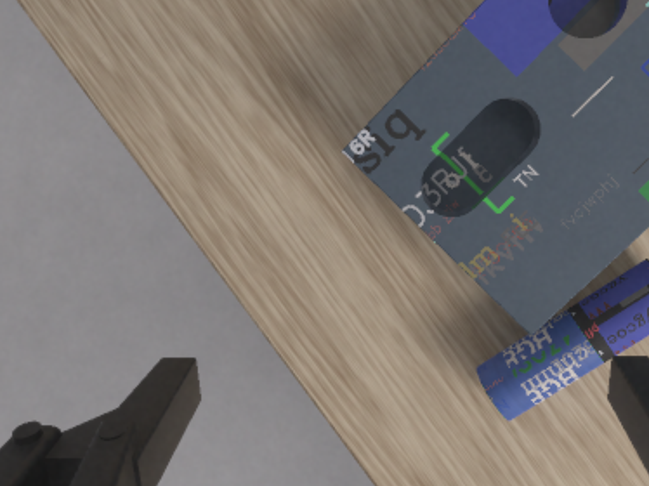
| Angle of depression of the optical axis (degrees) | 74 |
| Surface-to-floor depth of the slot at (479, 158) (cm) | 1.4 |
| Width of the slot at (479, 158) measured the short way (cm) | 2.0 |
